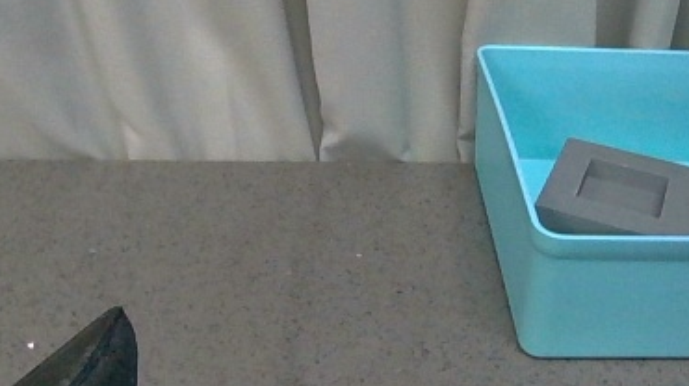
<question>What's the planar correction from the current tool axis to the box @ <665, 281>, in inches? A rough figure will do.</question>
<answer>6 right; 7 down</answer>
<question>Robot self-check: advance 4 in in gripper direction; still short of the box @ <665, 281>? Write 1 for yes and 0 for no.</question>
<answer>1</answer>
